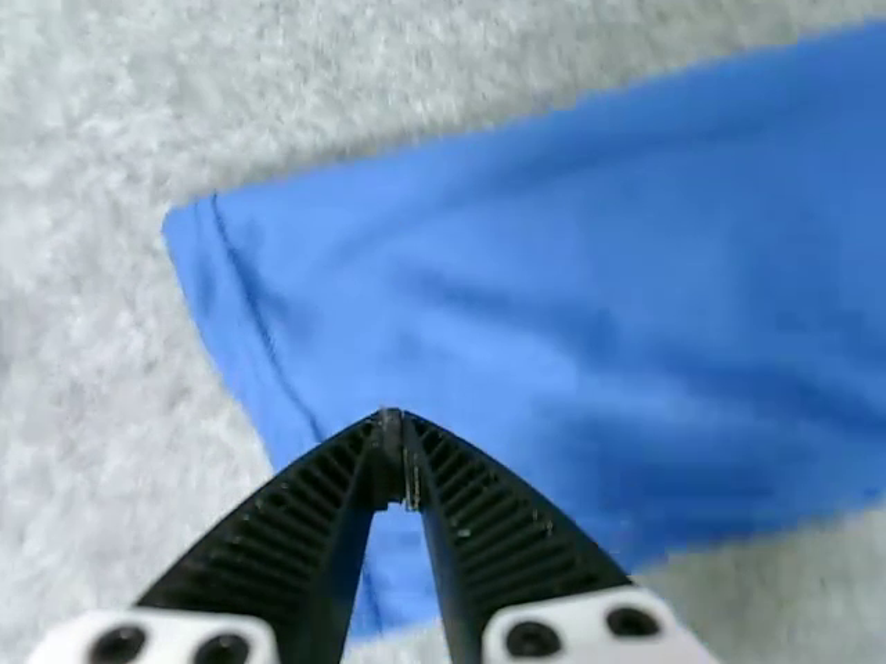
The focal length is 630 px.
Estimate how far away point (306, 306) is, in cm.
19.9
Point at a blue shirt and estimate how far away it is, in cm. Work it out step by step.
Pixel: (623, 318)
Opposite edges: (522, 121), (639, 567)
Apparent size = sqrt((639 - 522)^2 + (567 - 121)^2) = 461 px
True size ≈ 15.1 cm
Depth = focal length * true size / apparent size = 630 * 15.1 / 461 = 20.6 cm
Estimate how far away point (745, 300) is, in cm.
19.5
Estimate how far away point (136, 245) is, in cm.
19.7
